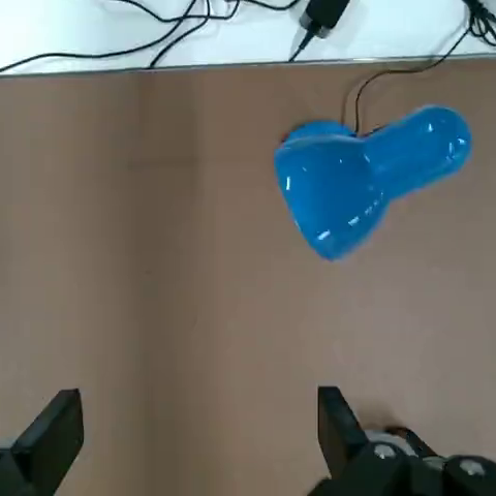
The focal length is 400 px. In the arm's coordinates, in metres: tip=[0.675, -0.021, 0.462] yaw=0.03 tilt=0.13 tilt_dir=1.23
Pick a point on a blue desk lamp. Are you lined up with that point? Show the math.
Blue desk lamp: at (340, 178)
Going straight down, the gripper lands at: (207, 288)
Error right in the picture ≈ 0.101 m
Error up in the picture ≈ 0.108 m
Picture right, in the arm's axes = (cos(yaw), sin(yaw)) = (cos(0.03), sin(0.03)) = (1.000, 0.030)
Picture up, in the arm's axes = (-sin(yaw), cos(yaw)) = (-0.030, 1.000)
Move = error right × picture right + error up × picture up = 0.101 × (1.000, 0.030) + 0.108 × (-0.030, 1.000) = (0.098, 0.111) m
New position = tip + move = (0.675, -0.021) + (0.098, 0.111) = (0.773, 0.090) m
Distance to move = √(0.098² + 0.111²) = 0.148 m
Lined up (within 0.02 m)? 0.148 ≥ 0.02, so no
